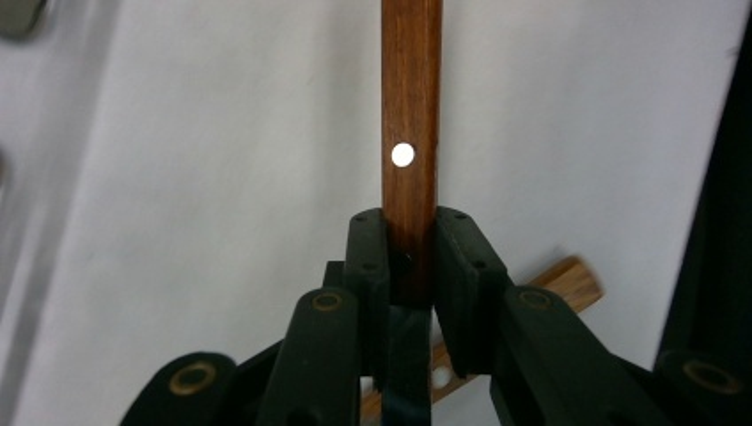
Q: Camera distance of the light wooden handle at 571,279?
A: approximately 12.4 centimetres
